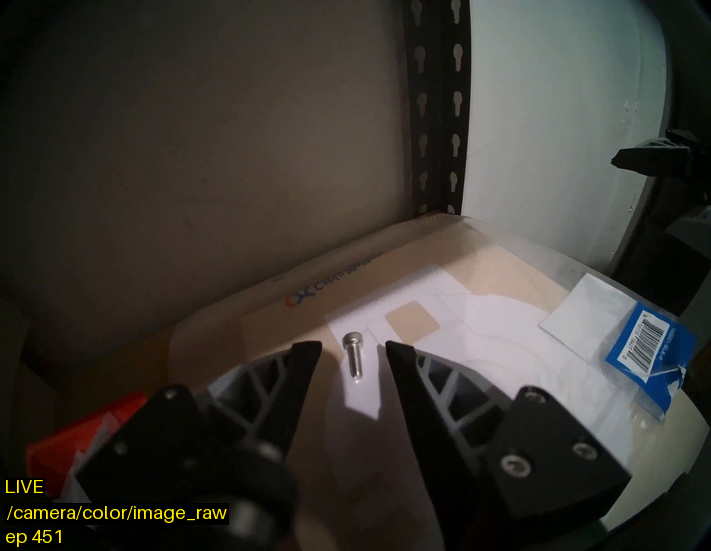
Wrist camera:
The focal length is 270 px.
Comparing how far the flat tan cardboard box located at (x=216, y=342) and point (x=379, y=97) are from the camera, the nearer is the flat tan cardboard box located at (x=216, y=342).
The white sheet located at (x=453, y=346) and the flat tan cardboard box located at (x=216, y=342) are 137 millimeters apart.
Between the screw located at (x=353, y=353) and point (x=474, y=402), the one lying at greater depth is the screw located at (x=353, y=353).
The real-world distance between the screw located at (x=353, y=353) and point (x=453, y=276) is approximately 79 millimeters.
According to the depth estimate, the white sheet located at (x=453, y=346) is 131 millimeters from the camera.
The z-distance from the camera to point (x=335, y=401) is 121 millimeters.
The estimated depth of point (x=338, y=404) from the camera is 119 millimeters.
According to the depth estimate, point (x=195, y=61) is 148 millimeters from the camera.
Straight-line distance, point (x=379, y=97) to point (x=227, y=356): 232 millimeters.
